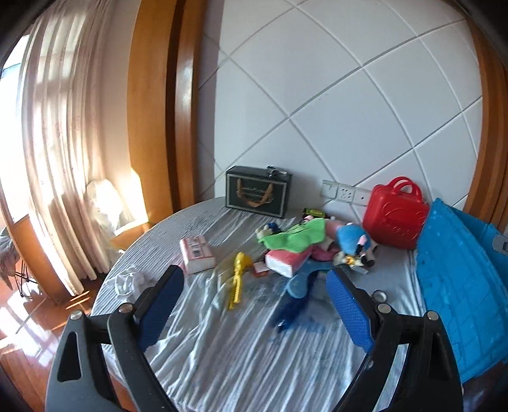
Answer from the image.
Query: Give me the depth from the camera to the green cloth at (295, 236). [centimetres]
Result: 55.0 cm or so.
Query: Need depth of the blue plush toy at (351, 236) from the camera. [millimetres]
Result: It's 547 mm away.
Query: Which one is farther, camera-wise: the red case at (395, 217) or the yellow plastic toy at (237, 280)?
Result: The red case is further away.
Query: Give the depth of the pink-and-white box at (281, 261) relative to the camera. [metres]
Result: Around 0.514 m.
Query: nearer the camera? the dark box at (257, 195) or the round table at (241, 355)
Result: That would be the round table.
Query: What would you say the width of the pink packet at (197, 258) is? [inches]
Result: Around 3.6 in, I'd say.
